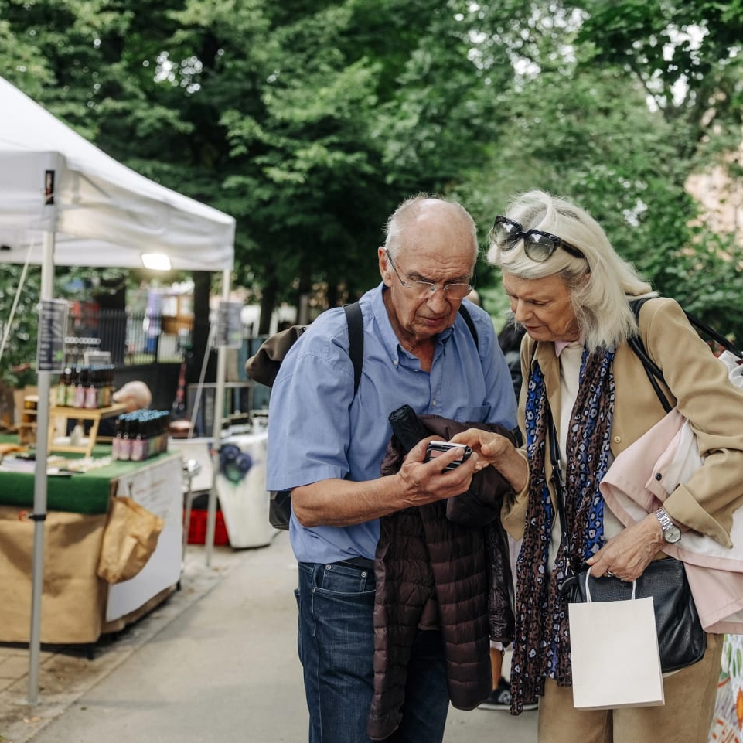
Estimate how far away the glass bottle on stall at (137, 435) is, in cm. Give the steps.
Edges: (138, 410), (137, 461)
Actual size ≈ 30.9 cm
Size in pixels = √((138 − 137)² + (461 − 410)²) = 51 px
Focal length ≈ 970 px
Distance from the camera = focal length × actual size / size in pixels = 970 × 30.9 / 51 = 587.7 cm
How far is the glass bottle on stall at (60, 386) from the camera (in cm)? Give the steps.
Edges: (65, 367), (61, 406)
Actual size ≈ 25.3 cm
Size in pixels = √((65 − 61)² + (406 − 367)²) = 39 px
Distance from the camera = focal length × actual size / size in pixels = 970 × 25.3 / 39 = 629.3 cm
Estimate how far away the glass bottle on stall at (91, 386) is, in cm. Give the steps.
Edges: (90, 369), (90, 408)
Actual size ≈ 25.0 cm
Size in pixels = 408 − 369 = 39 px
Distance from the camera = focal length × actual size / size in pixels = 970 × 25.0 / 39 = 621.8 cm
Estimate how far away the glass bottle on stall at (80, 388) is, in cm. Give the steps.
Edges: (80, 368), (77, 407)
Actual size ≈ 25.1 cm
Size in pixels = √((80 − 77)² + (407 − 368)²) = 39 px
Distance from the camera = focal length × actual size / size in pixels = 970 × 25.1 / 39 = 624.3 cm
